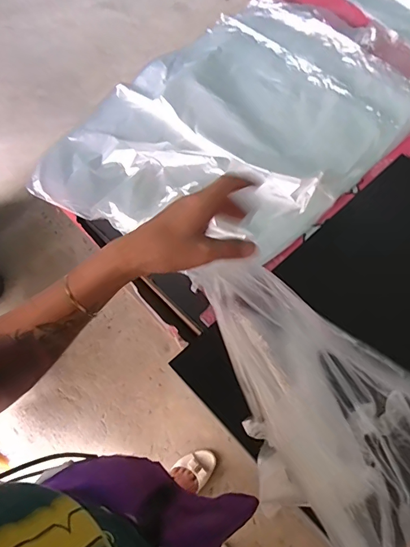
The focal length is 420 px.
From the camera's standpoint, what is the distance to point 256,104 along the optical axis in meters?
0.779

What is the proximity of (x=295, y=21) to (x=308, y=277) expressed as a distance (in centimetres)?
59.3

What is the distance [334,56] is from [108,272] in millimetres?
712

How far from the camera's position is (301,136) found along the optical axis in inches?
29.06

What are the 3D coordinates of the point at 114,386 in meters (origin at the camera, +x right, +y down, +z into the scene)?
(-0.324, 0.402, 1.464)

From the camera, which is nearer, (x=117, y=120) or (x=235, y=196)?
(x=235, y=196)

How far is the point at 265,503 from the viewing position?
4.147ft

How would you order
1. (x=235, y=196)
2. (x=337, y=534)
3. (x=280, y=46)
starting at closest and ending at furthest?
(x=337, y=534), (x=235, y=196), (x=280, y=46)

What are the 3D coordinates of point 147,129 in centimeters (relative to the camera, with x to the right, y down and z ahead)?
(-10.7, -26.4, 77.6)

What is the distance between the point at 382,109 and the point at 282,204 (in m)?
0.277

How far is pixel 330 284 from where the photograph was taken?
628mm

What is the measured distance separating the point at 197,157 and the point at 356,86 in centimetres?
33.4

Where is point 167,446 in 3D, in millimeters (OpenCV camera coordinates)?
(-125, 573, 1366)

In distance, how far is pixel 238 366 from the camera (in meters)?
0.418

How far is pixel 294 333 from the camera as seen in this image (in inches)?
15.65

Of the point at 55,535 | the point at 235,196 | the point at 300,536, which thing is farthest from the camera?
the point at 300,536

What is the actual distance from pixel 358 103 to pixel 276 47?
209mm

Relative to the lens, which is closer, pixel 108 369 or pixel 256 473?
pixel 256 473

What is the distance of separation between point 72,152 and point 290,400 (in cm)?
58.5

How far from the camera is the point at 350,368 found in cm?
38.1

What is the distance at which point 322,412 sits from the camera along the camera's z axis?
0.376m

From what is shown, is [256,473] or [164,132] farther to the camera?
[256,473]

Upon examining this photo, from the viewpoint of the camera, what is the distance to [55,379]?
146.3cm
